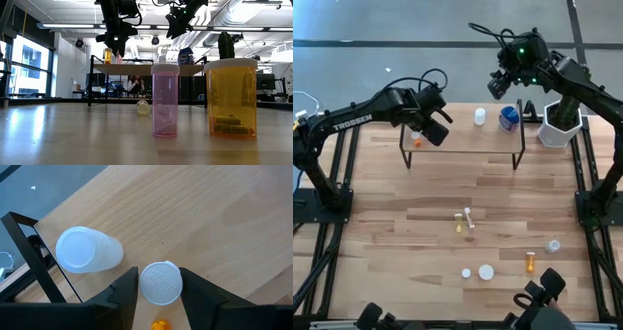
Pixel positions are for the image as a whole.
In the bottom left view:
The true width of the white cap @ (x=160, y=283) is 0.026 m.
The distance from the white bottle @ (x=87, y=250) to the white cap @ (x=160, y=283) is 0.052 m.
